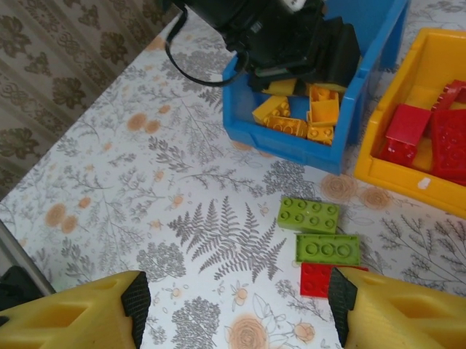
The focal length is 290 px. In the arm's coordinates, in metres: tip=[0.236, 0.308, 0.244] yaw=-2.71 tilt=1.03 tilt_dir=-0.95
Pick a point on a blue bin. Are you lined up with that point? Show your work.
Blue bin: pixel (291, 142)
Going straight down, the gripper lands at: (308, 328)
Offset right in the image ≈ 0.014 m (as if seen from straight overhead; perspective puts the point's pixel left of the landing spot)
Offset up in the image ≈ 0.182 m
Image right, in the arm's axes = (cos(yaw), sin(yaw)) = (cos(-2.71), sin(-2.71)) = (-0.908, -0.418)
Image up, in the arm's axes = (-sin(yaw), cos(yaw)) = (0.418, -0.908)
Move = offset right × image right + offset up × image up = 0.014 × (-0.908, -0.418) + 0.182 × (0.418, -0.908) = (0.063, -0.171) m
Target = tip + move = (0.236, 0.308) + (0.063, -0.171) = (0.299, 0.137) m
Length of the move = √(0.063² + (-0.171)²) = 0.182 m
Lined up (within 0.02 m)? 0.182 ≥ 0.02, so no
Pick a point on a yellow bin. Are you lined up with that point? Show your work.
Yellow bin: pixel (408, 182)
Going straight down, the gripper lands at: (308, 328)
Offset right in the image ≈ 0.120 m
Offset up in the image ≈ 0.121 m
Image right, in the arm's axes = (cos(yaw), sin(yaw)) = (cos(-2.71), sin(-2.71)) = (-0.908, -0.418)
Image up, in the arm's axes = (-sin(yaw), cos(yaw)) = (0.418, -0.908)
Move = offset right × image right + offset up × image up = 0.120 × (-0.908, -0.418) + 0.121 × (0.418, -0.908) = (-0.058, -0.160) m
Target = tip + move = (0.236, 0.308) + (-0.058, -0.160) = (0.178, 0.148) m
Length of the move = √((-0.058)² + (-0.160)²) = 0.170 m
Lined up (within 0.02 m)? 0.170 ≥ 0.02, so no
